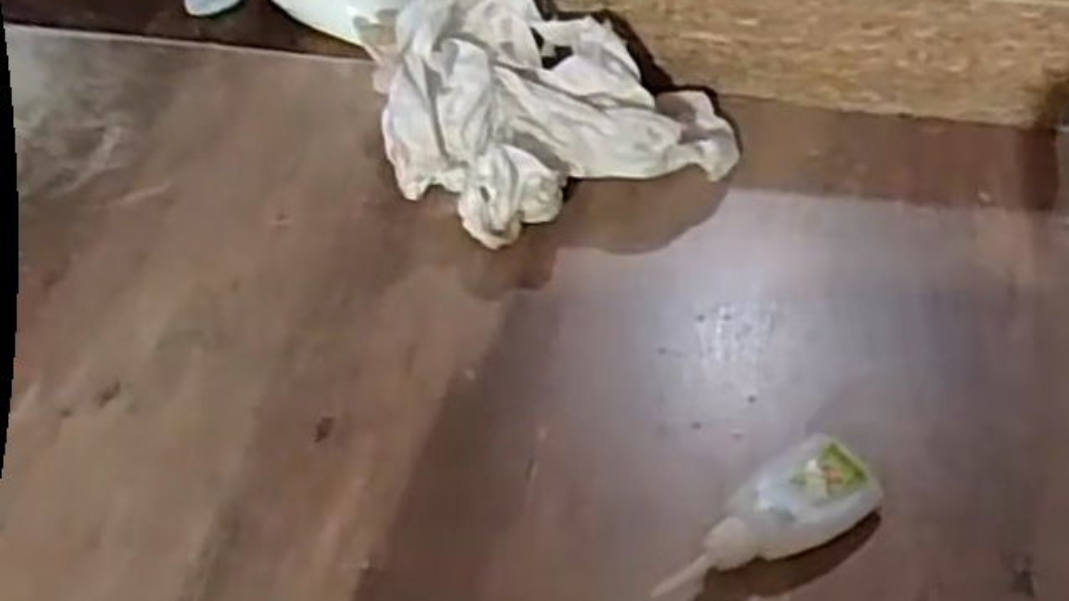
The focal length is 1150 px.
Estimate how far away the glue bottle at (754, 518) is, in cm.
44.9
